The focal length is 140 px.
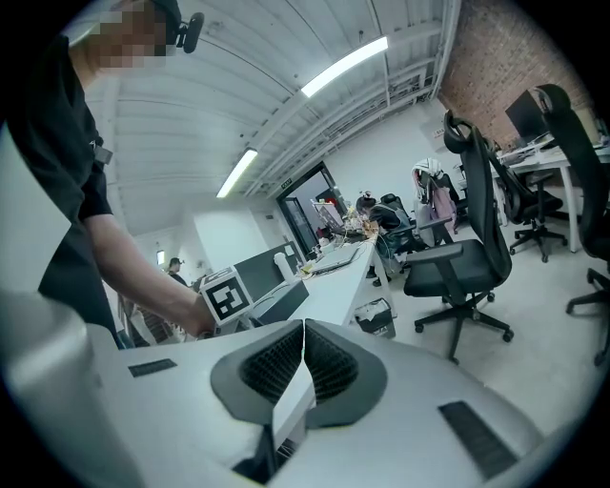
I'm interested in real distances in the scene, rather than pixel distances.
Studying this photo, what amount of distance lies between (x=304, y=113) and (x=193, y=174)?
216.9 cm

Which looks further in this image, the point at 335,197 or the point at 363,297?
the point at 335,197

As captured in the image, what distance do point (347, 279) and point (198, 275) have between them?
318.7 centimetres

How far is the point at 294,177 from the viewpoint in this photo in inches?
152.35

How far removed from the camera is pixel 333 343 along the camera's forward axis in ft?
0.24

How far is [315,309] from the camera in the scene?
1.349ft

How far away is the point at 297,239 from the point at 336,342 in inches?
171.39

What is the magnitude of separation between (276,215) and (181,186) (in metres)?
2.56

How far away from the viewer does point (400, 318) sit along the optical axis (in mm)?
1018

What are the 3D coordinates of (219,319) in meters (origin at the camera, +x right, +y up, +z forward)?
(-0.127, -0.108, 0.183)

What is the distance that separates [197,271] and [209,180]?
1846mm

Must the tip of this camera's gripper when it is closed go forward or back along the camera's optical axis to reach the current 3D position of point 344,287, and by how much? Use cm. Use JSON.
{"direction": "forward", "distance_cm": 35.8}

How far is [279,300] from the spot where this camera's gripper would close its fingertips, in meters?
0.34

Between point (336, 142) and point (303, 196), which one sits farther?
point (303, 196)

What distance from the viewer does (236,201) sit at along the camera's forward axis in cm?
317.4

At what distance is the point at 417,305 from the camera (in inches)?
40.75

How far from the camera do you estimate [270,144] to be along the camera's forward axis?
233.7cm

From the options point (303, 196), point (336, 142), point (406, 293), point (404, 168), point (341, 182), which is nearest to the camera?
point (406, 293)

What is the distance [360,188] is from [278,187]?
6.993 ft

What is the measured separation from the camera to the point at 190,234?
2.44m

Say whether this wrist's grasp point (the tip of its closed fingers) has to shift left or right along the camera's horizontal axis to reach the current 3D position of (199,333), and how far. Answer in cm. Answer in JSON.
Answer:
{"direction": "left", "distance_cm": 16.8}

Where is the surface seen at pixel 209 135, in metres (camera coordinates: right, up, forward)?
(-1.355, 1.574, 1.503)

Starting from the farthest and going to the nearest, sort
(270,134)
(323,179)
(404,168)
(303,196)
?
(303,196) → (323,179) → (404,168) → (270,134)

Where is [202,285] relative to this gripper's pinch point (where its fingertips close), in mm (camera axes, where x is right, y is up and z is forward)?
(-149, -5, 82)

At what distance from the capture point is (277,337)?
0.08 meters

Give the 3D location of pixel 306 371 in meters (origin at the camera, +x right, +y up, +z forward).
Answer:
(0.002, -0.206, 0.196)
